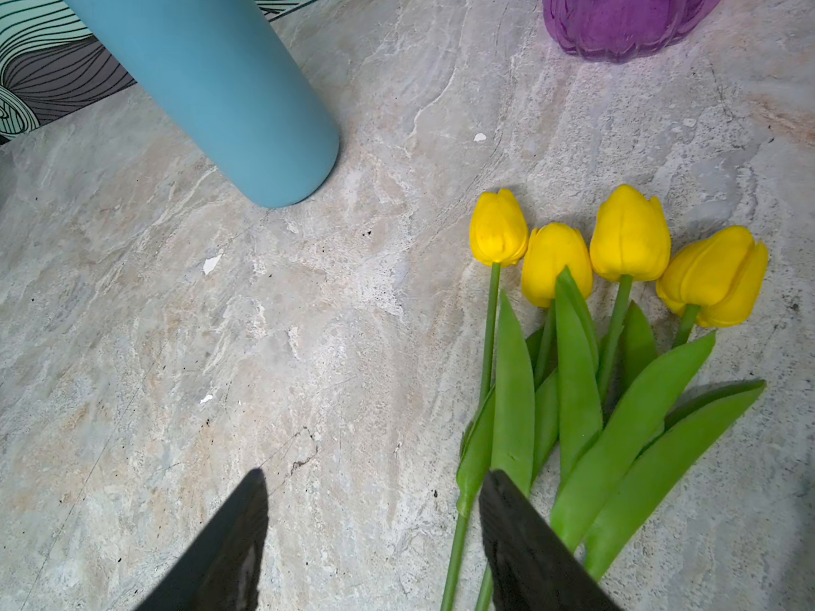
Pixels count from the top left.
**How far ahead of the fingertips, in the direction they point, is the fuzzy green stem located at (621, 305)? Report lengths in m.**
Still 0.10 meters.

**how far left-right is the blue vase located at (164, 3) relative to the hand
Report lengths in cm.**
12 centimeters to the left or so.

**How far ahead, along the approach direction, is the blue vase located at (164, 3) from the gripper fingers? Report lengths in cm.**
Estimated 18 centimeters.

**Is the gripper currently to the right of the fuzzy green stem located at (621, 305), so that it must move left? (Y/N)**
N.

